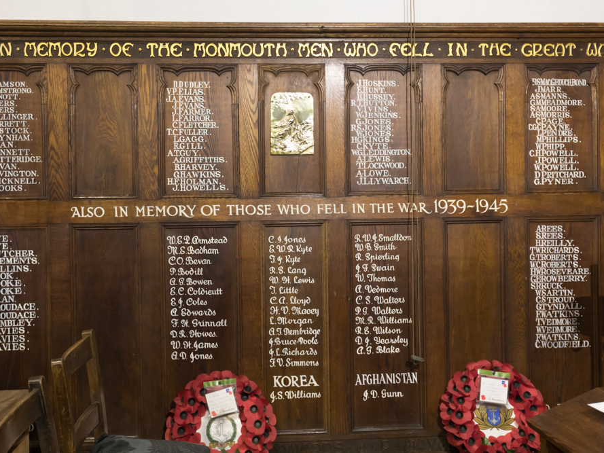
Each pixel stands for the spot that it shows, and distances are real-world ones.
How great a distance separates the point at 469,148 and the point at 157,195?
2.09 meters

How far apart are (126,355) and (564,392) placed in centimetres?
295

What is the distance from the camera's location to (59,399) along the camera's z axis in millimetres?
1880

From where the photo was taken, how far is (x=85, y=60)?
2.84 meters

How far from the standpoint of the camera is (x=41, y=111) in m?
2.84

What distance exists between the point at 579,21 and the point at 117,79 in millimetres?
3111

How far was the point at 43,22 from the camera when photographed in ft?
9.12

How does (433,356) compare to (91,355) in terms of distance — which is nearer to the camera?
(91,355)

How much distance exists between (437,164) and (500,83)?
2.24 ft

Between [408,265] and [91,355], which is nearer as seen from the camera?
[91,355]

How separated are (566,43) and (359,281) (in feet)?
6.98

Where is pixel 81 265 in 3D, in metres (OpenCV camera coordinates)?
(-1.43, 0.25, 2.87)

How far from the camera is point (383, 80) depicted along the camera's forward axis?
2990 mm

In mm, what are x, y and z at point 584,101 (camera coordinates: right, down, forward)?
(1913, -847, 3059)

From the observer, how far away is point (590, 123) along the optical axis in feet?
10.1

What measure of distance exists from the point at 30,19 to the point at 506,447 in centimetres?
403

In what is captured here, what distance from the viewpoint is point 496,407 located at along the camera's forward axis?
9.52ft

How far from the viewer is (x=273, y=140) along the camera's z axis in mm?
2948

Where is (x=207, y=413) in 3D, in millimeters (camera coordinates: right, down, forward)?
(-593, 1176, 2788)

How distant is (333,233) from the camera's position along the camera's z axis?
117 inches
